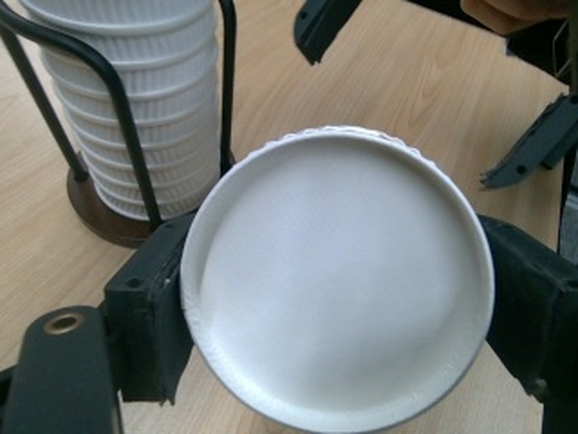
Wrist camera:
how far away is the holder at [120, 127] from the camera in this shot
6.6 in

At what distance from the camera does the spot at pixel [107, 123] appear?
6.9 in

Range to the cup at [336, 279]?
3.1 in

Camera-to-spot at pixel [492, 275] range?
2.9 in

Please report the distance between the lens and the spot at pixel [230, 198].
3.1 in

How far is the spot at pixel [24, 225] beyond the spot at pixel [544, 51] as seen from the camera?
1.5 in

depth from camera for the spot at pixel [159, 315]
2.8 in

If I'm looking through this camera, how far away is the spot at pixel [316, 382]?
3.1 in

